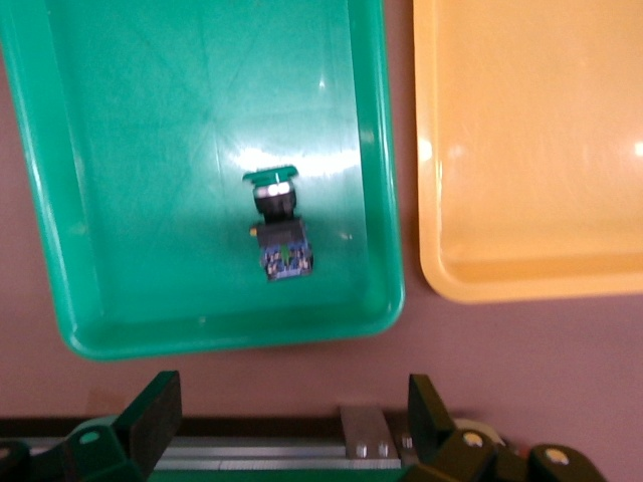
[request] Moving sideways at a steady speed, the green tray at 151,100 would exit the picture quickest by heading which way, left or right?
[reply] left
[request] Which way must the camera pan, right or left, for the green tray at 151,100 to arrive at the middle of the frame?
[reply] left
